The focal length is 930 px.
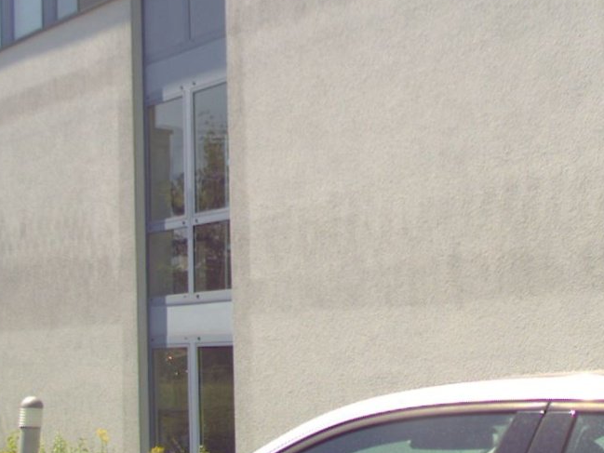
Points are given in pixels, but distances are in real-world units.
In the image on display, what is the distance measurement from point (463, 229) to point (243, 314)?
3.17 meters

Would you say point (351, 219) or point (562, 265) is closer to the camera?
point (562, 265)

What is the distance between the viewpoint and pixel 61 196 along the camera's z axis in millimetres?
13816

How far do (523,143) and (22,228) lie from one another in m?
8.69

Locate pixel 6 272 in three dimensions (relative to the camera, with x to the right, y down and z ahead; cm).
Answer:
(-462, 71, 1476)

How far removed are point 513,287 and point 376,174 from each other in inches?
79.1

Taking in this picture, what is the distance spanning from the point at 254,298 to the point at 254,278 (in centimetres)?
22

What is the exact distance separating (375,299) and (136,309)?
13.6ft

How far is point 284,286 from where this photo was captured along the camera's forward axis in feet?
34.5

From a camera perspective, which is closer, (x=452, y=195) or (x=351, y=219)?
(x=452, y=195)

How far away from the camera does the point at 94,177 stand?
13.3 meters

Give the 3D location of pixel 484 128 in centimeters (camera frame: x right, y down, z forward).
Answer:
(174, -89, 890)

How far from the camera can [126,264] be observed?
12654 mm

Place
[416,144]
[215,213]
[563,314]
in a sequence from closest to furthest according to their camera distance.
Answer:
[563,314]
[416,144]
[215,213]

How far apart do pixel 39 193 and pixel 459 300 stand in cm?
772

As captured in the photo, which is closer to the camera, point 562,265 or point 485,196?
point 562,265

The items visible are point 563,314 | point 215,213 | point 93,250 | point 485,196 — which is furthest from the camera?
point 93,250

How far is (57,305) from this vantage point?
45.0ft

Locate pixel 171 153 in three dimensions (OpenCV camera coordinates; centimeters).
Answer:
(-180, -98, 1325)

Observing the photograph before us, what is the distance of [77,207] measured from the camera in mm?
13531

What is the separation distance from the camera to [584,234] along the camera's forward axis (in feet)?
26.6

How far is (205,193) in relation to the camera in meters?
13.0

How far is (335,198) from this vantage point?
1012 centimetres
